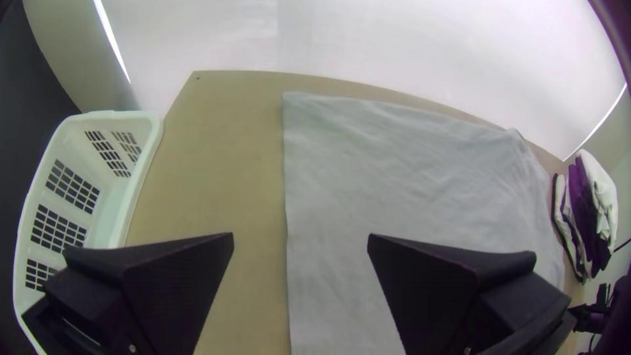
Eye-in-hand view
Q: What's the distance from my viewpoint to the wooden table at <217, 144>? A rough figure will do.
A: 0.31 metres
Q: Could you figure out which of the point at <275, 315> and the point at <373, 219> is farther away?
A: the point at <373, 219>
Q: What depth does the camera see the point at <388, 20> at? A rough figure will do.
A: 0.35 metres
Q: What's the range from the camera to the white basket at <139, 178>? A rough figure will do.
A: 0.27 metres
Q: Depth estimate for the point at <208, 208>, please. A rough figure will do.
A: 0.27 metres
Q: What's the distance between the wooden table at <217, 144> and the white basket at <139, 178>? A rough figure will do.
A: 0.13 metres
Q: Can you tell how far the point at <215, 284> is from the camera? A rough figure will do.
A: 0.09 metres
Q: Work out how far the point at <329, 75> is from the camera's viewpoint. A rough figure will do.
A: 0.50 metres
